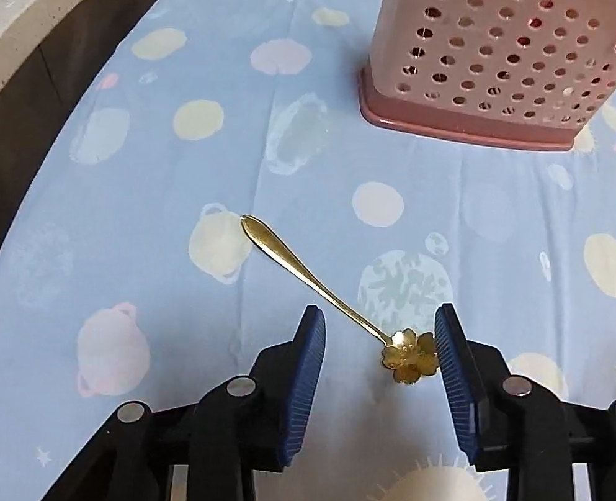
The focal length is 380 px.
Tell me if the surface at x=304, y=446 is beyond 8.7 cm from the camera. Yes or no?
Yes

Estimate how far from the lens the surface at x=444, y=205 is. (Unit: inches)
It's roughly 8.5 in from the lens.

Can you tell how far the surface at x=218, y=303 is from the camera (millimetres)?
181 mm, roughly.

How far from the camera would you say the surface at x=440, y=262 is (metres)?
About 0.199 m from the camera.

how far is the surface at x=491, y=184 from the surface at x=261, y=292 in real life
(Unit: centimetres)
16.1 cm or so.

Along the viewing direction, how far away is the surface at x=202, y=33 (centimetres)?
Roughly 27.1 cm.

